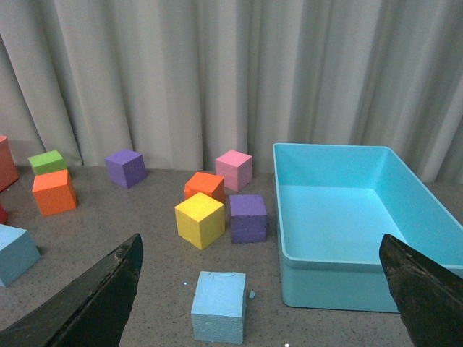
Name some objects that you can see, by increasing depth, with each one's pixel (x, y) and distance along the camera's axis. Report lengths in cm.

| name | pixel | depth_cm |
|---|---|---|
| light blue cube | [218, 311] | 32.2 |
| light blue cube | [18, 251] | 42.4 |
| yellow cube | [200, 218] | 45.5 |
| purple cube | [249, 222] | 47.3 |
| orange cube | [211, 185] | 54.1 |
| orange cube | [54, 193] | 54.4 |
| blue plastic bin | [336, 204] | 59.2 |
| pink cube | [236, 167] | 61.4 |
| purple cube | [126, 168] | 63.3 |
| green cube | [51, 161] | 63.6 |
| orange cube | [9, 175] | 65.8 |

